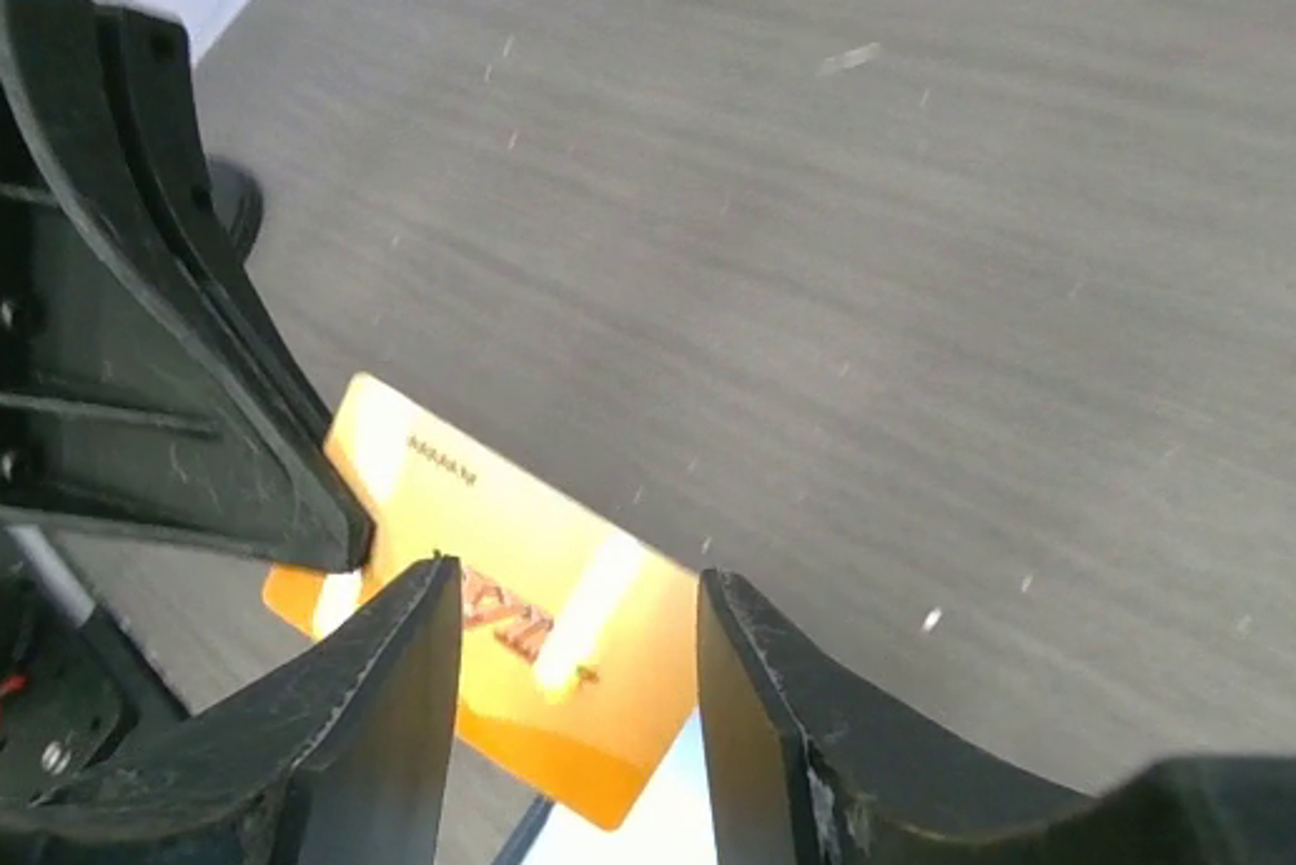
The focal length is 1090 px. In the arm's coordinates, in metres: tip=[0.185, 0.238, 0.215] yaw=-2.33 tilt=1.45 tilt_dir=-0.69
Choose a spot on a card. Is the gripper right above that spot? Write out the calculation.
Card: pixel (525, 577)
Where the gripper would land: (896, 863)
Gap right in the image ≈ -0.026 m
Gap up in the image ≈ 0.021 m
Image right, in the arm's axes = (cos(yaw), sin(yaw)) = (cos(-2.33), sin(-2.33)) = (-0.688, -0.725)
Image up, in the arm's axes = (-sin(yaw), cos(yaw)) = (0.725, -0.688)
Move = gap right · image right + gap up · image up = -0.026 · (-0.688, -0.725) + 0.021 · (0.725, -0.688) = (0.033, 0.004) m
Target = tip + move = (0.185, 0.238) + (0.033, 0.004) = (0.218, 0.242) m
Length of the move = √(0.033² + 0.004²) = 0.033 m
Lined up (within 0.02 m)? 0.033 ≥ 0.02, so no
